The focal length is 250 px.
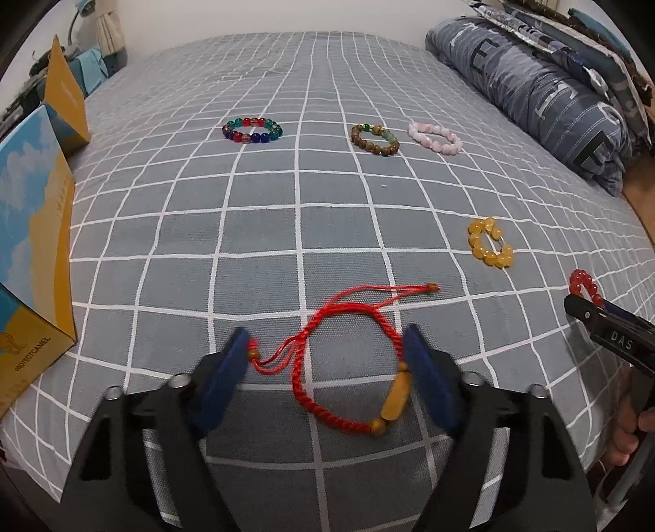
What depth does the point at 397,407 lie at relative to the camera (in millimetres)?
94

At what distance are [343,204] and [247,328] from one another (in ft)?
0.334

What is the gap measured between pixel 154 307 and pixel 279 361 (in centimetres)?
7.7

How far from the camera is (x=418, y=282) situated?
138 mm

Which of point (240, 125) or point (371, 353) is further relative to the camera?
point (240, 125)

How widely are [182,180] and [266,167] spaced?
0.071m

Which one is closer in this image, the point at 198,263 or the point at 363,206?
the point at 198,263

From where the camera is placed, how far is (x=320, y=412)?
9.3cm

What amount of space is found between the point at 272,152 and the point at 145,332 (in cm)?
16.9

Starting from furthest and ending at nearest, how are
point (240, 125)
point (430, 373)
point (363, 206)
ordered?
point (240, 125)
point (363, 206)
point (430, 373)

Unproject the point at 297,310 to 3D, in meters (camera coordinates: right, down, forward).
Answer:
(-0.014, 0.021, 0.122)

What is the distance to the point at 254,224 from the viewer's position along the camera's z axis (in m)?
0.151

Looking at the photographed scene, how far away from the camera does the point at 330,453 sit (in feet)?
0.274

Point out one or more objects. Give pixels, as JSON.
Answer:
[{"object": "yellow bead bracelet", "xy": [490, 242]}, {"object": "red cord bracelet", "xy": [348, 368]}]

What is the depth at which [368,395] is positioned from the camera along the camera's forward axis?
0.101 meters

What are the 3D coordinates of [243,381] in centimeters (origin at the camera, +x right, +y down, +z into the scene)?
(-3.7, 5.0, 10.0)

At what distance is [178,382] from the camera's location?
0.211 ft

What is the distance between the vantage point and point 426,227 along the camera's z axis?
164mm
